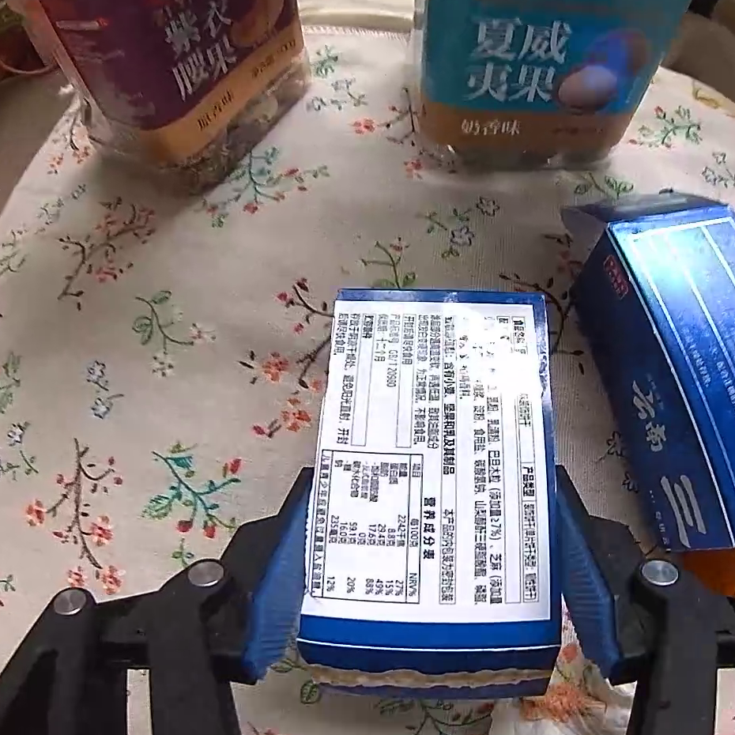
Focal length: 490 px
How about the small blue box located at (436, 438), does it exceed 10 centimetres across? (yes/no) No
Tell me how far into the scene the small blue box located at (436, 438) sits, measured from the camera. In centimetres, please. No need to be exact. 11
